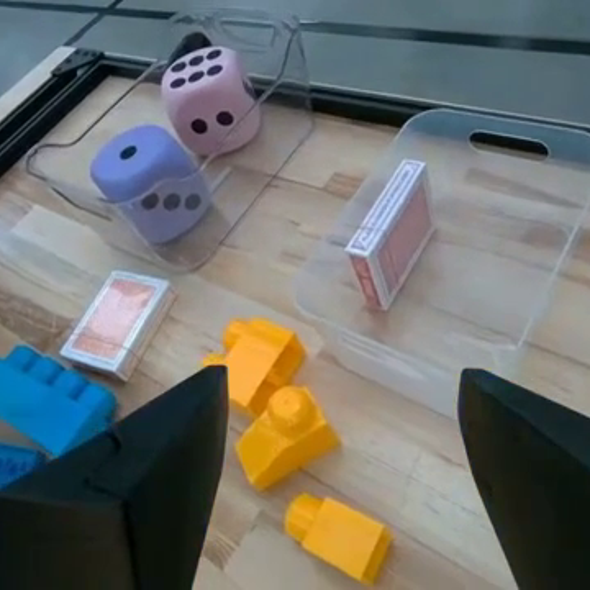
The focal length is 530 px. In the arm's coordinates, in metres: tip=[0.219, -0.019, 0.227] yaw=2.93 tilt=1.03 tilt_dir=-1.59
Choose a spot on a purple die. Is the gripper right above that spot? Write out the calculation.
Purple die: pixel (148, 177)
Going straight down, the gripper lands at: (447, 579)
Gap right in the picture ≈ -0.196 m
Gap up in the picture ≈ 0.304 m
Picture right, in the arm's axes = (cos(yaw), sin(yaw)) = (cos(2.93), sin(2.93)) = (-0.978, 0.210)
Picture up, in the arm's axes = (-sin(yaw), cos(yaw)) = (-0.210, -0.978)
Move = gap right × picture right + gap up × picture up = -0.196 × (-0.978, 0.210) + 0.304 × (-0.210, -0.978) = (0.128, -0.338) m
New position = tip + move = (0.219, -0.019) + (0.128, -0.338) = (0.347, -0.357) m
Length of the move = √(0.128² + (-0.338)²) = 0.361 m
Lined up (within 0.02 m)? 0.361 ≥ 0.02, so no
